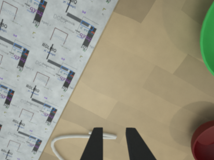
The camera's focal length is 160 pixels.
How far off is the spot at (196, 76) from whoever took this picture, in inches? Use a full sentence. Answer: The estimated depth of the spot at (196, 76) from the camera is 11.0 inches.
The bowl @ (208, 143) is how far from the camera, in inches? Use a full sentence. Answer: Relative to the camera, the bowl @ (208, 143) sits at a depth of 12.8 inches.
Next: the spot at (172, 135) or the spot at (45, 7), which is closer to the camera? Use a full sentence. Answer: Comparing the spot at (172, 135) with the spot at (45, 7), the nearer to the camera is the spot at (172, 135).
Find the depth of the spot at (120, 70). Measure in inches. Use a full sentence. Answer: Along the camera's viewing axis, the spot at (120, 70) is 10.7 inches out.
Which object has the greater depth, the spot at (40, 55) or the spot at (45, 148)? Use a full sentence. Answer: Of the spot at (40, 55) and the spot at (45, 148), the more distant from the viewpoint is the spot at (40, 55).
